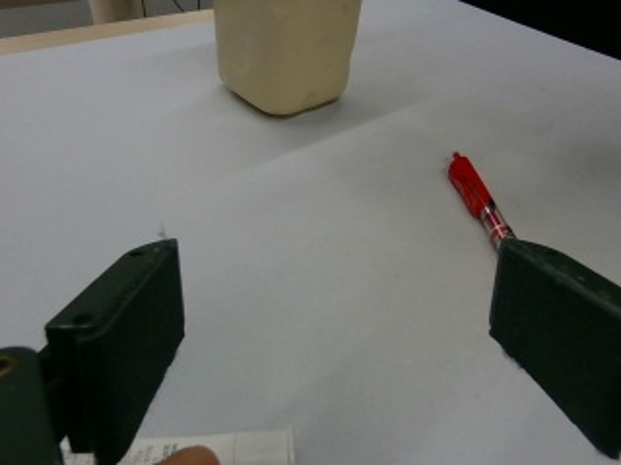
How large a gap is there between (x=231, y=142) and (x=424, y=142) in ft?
0.46

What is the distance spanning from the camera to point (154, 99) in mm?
319

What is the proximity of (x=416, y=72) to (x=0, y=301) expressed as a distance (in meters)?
0.37

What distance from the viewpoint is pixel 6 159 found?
25.1 centimetres

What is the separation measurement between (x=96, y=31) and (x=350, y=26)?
312 mm

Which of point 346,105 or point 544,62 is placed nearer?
point 346,105

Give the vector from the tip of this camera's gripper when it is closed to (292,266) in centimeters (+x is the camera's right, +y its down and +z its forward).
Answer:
(-1.7, 1.0, 9.9)

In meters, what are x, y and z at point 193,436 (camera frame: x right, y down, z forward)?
(-0.041, 0.072, 0.147)

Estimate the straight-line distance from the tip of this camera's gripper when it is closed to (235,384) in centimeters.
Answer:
8.3

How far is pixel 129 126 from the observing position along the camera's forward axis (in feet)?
0.95

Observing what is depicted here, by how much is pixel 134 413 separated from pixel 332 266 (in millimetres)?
150

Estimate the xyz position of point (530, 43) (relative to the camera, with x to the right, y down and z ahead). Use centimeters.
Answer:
(25.9, -22.2, 49.6)

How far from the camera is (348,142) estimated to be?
0.30 metres

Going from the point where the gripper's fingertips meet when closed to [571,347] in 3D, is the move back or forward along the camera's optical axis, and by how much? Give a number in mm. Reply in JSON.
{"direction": "back", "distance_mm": 37}

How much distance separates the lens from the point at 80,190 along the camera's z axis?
0.777 feet

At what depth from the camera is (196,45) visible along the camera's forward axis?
0.40 metres

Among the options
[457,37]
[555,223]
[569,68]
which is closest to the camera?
[555,223]

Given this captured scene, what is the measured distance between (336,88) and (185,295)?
20.6cm

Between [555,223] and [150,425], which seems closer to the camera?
[150,425]

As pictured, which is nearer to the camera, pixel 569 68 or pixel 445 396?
pixel 445 396

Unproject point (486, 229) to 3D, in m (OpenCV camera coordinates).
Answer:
(0.102, -0.002, 0.245)

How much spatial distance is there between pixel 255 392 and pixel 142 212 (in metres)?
0.12

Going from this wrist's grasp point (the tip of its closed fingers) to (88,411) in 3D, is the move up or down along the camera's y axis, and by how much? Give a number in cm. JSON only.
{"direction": "down", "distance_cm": 2.0}

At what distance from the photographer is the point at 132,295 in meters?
0.07

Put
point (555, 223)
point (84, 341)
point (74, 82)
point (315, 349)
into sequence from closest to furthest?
point (84, 341) → point (315, 349) → point (555, 223) → point (74, 82)

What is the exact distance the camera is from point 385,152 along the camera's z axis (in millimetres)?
297

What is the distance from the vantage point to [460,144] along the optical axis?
0.32 m
